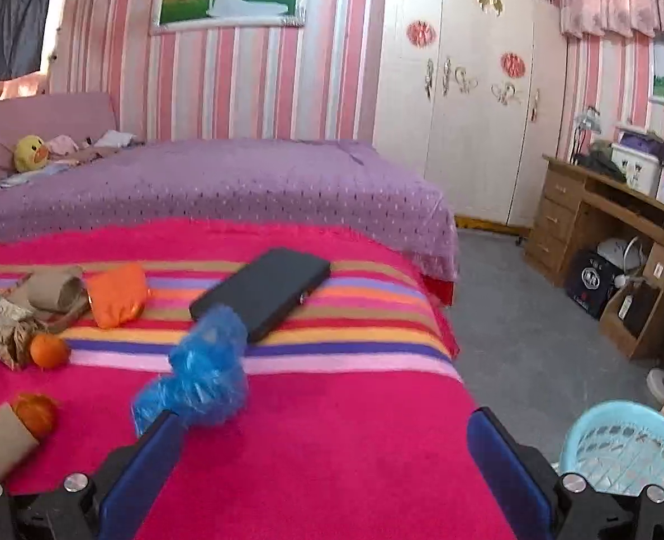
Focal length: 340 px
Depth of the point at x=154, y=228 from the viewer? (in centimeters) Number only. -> 43.9
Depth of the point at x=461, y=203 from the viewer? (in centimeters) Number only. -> 247.8
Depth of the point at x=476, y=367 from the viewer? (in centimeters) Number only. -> 105.6
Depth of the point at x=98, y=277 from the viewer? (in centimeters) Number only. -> 30.4
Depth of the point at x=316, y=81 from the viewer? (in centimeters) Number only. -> 257.0
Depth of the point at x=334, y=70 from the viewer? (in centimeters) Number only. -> 253.8
